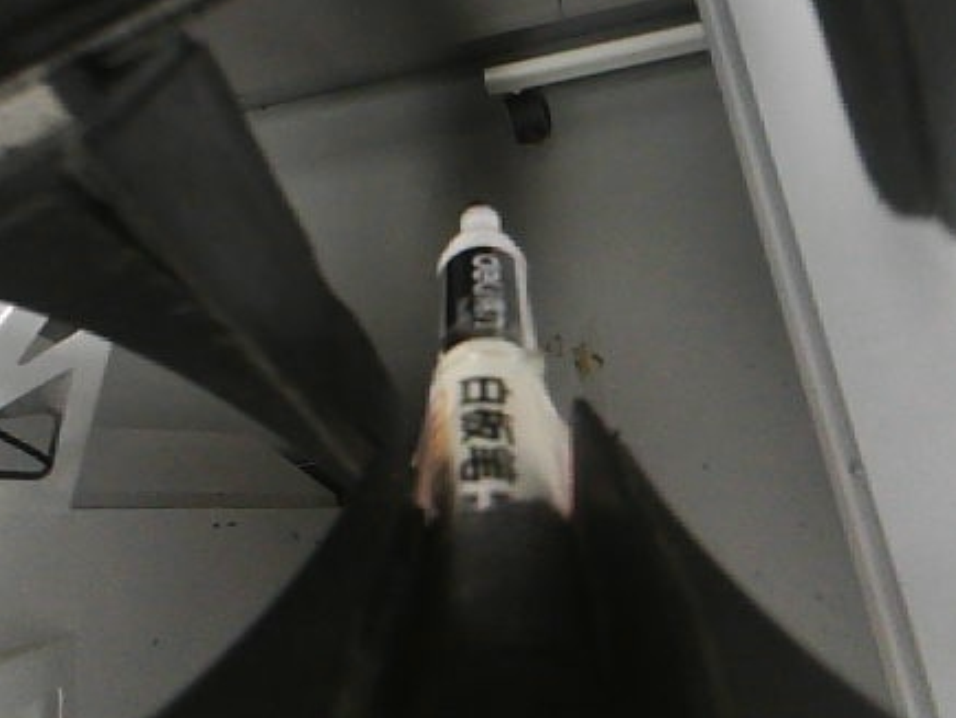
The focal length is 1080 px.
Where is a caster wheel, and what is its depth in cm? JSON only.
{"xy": [531, 120], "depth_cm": 131.6}
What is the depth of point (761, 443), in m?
1.135
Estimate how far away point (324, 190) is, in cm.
134.1
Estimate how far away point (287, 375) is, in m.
0.165
